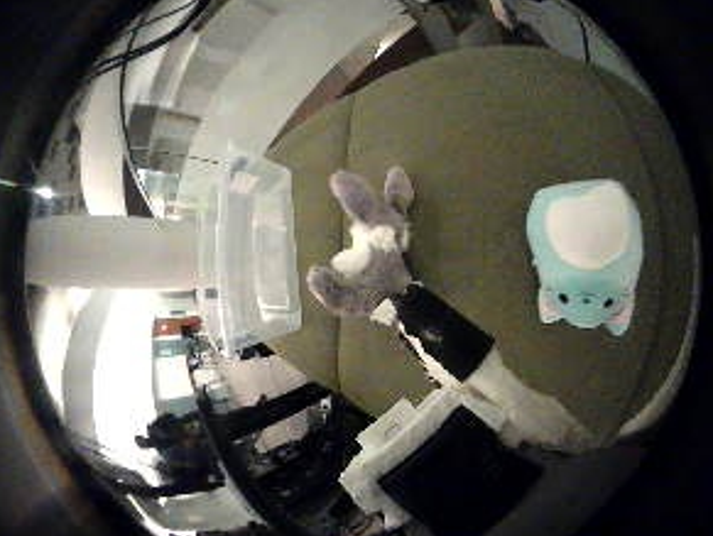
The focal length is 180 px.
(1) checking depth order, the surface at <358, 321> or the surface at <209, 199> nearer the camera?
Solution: the surface at <358, 321>
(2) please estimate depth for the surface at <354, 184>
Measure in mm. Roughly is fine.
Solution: 203 mm
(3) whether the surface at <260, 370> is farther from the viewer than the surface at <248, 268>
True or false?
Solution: true
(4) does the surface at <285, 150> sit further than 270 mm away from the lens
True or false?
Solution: true
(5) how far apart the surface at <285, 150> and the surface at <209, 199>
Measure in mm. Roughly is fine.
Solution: 297 mm
